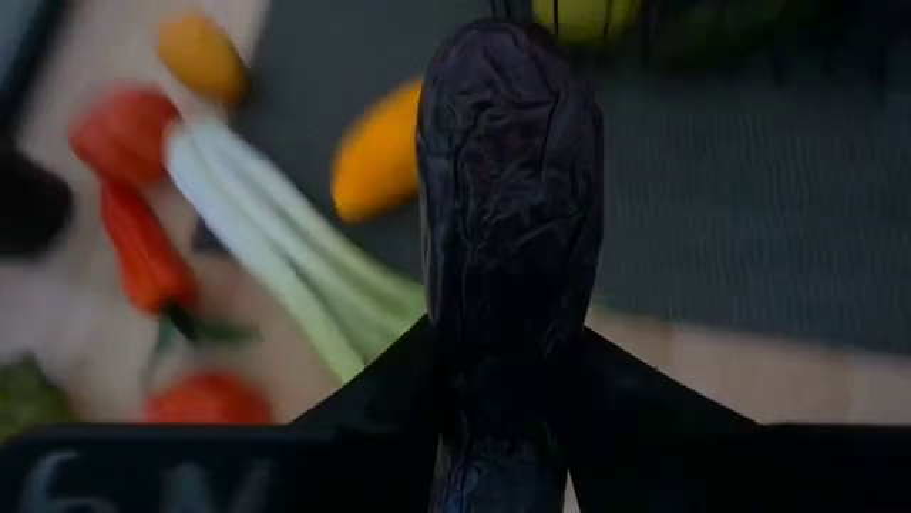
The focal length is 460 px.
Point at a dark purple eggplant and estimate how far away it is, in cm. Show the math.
Pixel: (510, 157)
Edges: (424, 266), (595, 266)
Span in pixels = 595 - 424 = 171 px
Actual span: about 3.2 cm
Depth = focal length * actual span / span in pixels = 460 * 3.2 / 171 = 8.6 cm
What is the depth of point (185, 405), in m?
0.266
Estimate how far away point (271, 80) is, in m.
0.378
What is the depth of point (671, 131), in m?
0.306
